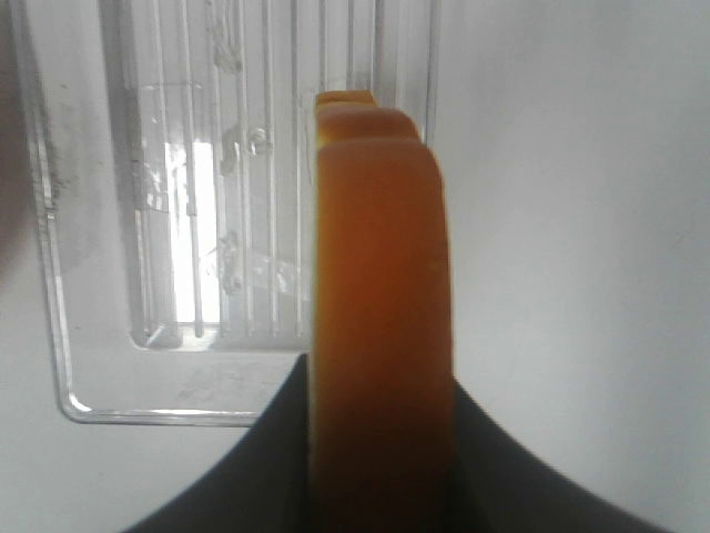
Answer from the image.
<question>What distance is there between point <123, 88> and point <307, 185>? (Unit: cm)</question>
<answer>about 8.3 centimetres</answer>
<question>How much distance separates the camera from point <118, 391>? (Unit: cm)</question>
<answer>about 26.1 centimetres</answer>
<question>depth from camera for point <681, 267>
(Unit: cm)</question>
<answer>about 24.8 centimetres</answer>
